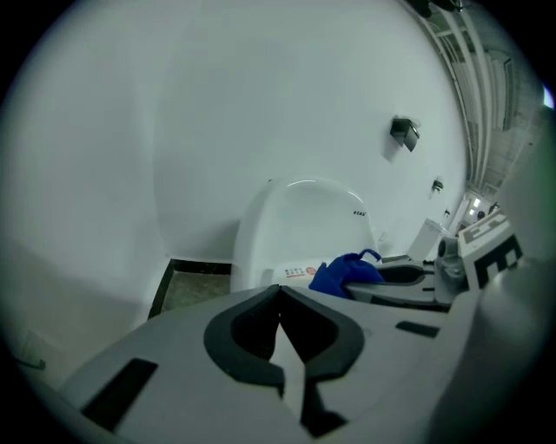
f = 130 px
**Question:** Quick one: the point at <315, 137> or the point at <176, 123>, which is farther out from the camera?
**Answer:** the point at <315, 137>

**Question:** Give me the direct distance from the point at <168, 255> to the point at <279, 191>. Write numbers in words.
**Answer:** sixty-eight centimetres

**Question:** I want to know how far the point at <185, 281> is from the camera. Write numbers in words.
**Answer:** fifty-six centimetres

**Question:** The point at <221, 172> closer than the point at <279, 191>?
**Answer:** nope

**Question:** what depth is the point at <339, 110> at
Write numbers in words.
**Answer:** forty-two centimetres

